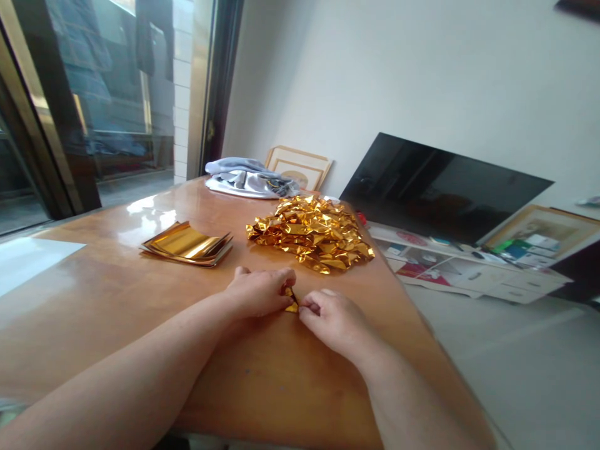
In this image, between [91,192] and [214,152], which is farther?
[214,152]

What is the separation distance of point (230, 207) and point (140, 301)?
103.3 centimetres

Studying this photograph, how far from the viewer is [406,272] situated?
1818 millimetres

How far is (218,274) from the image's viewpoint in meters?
0.38

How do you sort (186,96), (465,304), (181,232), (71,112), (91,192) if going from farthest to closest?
(465,304), (186,96), (91,192), (71,112), (181,232)

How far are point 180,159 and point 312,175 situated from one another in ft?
3.13

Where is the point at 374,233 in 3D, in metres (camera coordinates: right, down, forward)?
(0.612, 0.092, 1.687)

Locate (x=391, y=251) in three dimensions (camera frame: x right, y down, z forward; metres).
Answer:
(0.738, 0.293, 1.663)

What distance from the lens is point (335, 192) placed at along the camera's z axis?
5.137ft

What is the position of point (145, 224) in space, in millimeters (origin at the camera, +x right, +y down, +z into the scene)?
(-1860, 0, 2283)

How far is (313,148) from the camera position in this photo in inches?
60.34

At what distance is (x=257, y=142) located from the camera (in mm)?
1502

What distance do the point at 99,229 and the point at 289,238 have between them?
42.9 centimetres

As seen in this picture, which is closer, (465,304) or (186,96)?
(186,96)

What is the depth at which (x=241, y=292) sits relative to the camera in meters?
0.25

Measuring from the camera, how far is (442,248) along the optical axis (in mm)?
1647

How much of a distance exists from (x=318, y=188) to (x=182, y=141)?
3.391ft

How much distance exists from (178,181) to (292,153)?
2.925ft

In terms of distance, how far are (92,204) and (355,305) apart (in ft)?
2.98

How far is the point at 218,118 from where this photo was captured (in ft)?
3.84

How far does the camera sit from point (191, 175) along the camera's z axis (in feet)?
4.50

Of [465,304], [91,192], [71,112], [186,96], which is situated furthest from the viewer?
[465,304]
